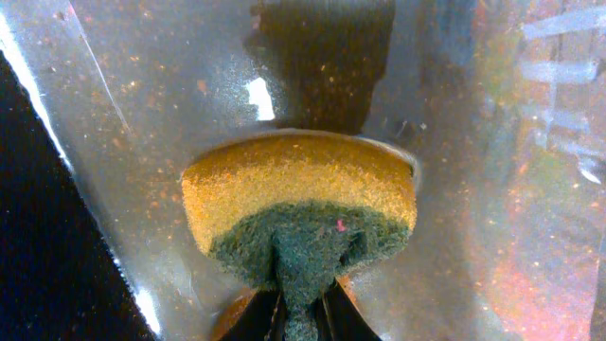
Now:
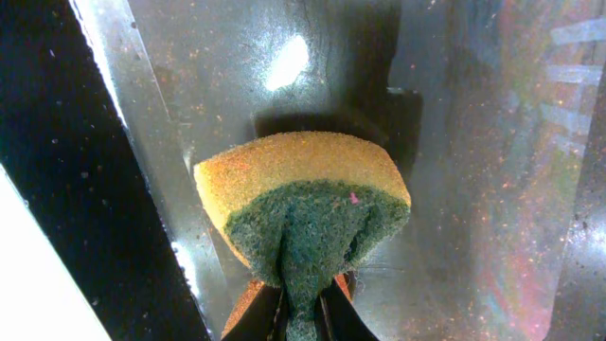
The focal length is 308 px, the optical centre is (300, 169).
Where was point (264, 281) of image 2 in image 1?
on the gripper
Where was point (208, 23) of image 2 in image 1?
out of view
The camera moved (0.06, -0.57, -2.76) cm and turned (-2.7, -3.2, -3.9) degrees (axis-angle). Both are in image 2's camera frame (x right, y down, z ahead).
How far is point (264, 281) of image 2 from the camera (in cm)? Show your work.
Same point in image 1: it moves with the camera, so can't triangulate
Depth by eye ≈ 7.8 cm
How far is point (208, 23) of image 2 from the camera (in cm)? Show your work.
Same point in image 1: out of view, so can't triangulate
Depth by eye ≈ 9.3 cm
